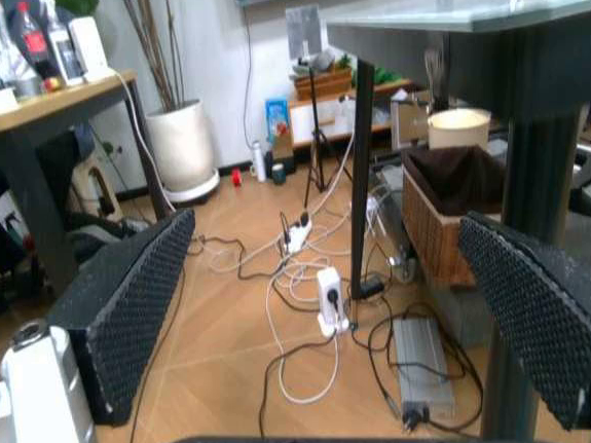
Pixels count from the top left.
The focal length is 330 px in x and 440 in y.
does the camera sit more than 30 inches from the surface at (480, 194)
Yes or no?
yes
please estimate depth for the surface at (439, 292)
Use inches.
approx. 45.6 inches
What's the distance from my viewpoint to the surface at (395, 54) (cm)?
approx. 35.2 centimeters
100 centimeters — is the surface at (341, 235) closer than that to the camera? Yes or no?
no
